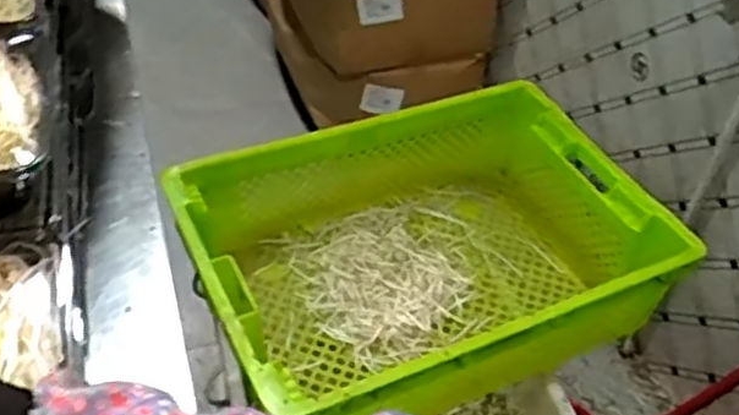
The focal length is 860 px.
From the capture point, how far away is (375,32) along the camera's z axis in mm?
2132

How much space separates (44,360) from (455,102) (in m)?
0.84

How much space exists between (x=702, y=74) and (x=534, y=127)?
494 mm

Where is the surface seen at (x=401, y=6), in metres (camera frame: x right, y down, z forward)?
(0.078, -0.485, 2.079)

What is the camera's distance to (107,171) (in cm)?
105.2

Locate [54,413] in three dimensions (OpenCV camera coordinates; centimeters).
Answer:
(-15.2, 9.9, 41.6)

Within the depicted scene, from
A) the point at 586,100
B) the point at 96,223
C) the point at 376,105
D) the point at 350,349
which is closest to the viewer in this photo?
the point at 96,223

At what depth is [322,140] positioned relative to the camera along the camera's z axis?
1234 mm

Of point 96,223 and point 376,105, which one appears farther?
point 376,105

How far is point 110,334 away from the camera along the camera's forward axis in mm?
874

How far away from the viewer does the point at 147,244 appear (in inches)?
37.28

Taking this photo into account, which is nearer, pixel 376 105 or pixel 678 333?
pixel 678 333

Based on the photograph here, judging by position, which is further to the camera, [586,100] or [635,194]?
[586,100]

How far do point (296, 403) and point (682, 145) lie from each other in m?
1.11

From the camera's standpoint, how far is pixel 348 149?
1.28 m

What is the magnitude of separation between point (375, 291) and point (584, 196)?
342mm

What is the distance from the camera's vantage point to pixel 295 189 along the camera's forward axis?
4.298 ft

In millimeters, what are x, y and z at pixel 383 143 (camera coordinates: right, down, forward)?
(22, -98, 1323)

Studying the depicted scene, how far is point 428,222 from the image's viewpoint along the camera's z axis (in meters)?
1.38

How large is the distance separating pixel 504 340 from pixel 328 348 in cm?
25.4

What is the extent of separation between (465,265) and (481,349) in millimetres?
294

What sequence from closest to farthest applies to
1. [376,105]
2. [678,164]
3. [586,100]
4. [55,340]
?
[55,340] < [678,164] < [586,100] < [376,105]

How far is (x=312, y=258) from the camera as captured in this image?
126.5 centimetres
